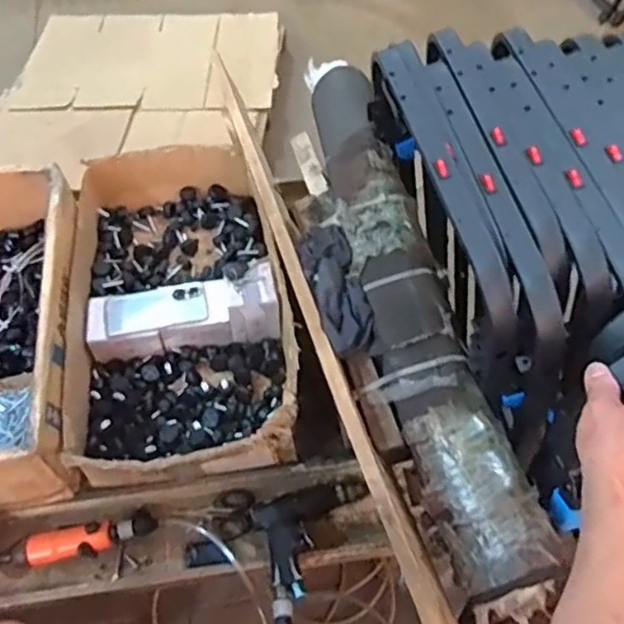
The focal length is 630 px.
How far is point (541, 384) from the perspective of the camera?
31.60 inches

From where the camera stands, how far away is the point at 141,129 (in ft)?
7.62

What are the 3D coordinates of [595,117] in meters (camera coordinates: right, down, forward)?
(0.366, -0.252, 0.828)

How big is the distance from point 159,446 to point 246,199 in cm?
51.9

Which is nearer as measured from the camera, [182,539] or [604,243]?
[604,243]

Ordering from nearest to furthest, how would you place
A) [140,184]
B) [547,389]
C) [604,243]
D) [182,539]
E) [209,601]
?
[604,243] < [547,389] < [182,539] < [140,184] < [209,601]

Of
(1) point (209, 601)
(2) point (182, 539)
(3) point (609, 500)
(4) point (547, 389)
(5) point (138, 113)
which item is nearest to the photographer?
(3) point (609, 500)

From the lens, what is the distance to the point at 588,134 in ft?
2.63

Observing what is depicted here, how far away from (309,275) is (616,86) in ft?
1.60

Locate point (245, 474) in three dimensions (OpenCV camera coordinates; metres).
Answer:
(-0.100, 0.242, 0.945)

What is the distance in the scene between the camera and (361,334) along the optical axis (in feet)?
2.90

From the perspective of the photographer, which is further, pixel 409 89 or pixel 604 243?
pixel 409 89

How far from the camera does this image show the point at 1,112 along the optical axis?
2295 millimetres

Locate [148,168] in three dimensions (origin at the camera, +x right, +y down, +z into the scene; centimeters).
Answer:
(-30.6, -26.9, 115.9)

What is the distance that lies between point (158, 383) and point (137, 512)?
7.72 inches

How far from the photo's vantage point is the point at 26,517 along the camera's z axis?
93.5 centimetres

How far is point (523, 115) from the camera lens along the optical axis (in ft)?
2.72

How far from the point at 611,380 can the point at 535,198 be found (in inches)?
9.56

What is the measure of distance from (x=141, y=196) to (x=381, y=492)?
2.426 ft

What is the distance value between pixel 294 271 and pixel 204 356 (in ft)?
0.74

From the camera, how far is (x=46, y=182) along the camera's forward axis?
1064mm

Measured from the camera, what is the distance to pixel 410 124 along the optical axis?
821 mm

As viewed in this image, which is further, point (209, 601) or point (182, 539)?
point (209, 601)
